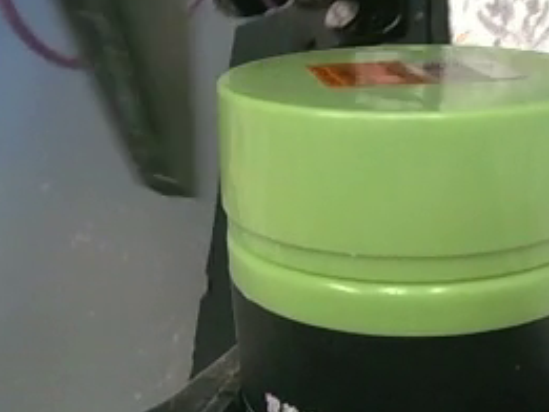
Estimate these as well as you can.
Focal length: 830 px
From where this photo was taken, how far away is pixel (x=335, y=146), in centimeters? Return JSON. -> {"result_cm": 8.3}
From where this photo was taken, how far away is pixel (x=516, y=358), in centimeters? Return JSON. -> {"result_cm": 8.9}
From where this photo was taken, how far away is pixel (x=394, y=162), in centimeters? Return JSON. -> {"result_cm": 8.1}
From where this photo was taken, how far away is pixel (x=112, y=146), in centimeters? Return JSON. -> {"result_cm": 51.9}
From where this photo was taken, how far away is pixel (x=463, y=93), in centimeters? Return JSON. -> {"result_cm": 8.9}
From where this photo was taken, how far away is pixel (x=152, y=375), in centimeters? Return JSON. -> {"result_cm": 39.8}
